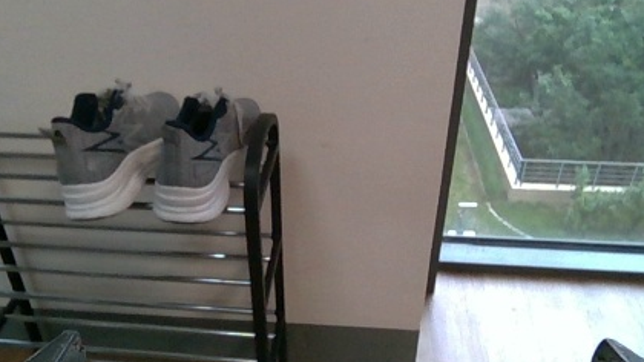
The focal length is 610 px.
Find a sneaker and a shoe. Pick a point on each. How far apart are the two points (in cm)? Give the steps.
Sneaker: pixel (204, 137), depth: about 69.6 cm
Shoe: pixel (109, 141), depth: about 70.6 cm
Difference across the image: about 11.2 cm
Depth difference = 70.6 - 69.6 = 1.0 cm
Total distance = sqrt(difference across the image^2 + depth difference^2) = sqrt(11.2^2 + 1.0^2) = 11.2 cm
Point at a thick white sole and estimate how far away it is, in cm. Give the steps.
Pixel: (101, 198)
Opposite edges: (66, 210), (157, 165)
Size in the image = sqrt((157 - 66)^2 + (210 - 165)^2) = 102 px
Real size: about 12.2 cm
Depth = focal length * real size / size in the image = 610 * 12.2 / 102 = 73.0 cm
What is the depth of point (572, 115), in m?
1.228
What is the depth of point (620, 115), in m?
1.218
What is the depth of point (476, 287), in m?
1.321
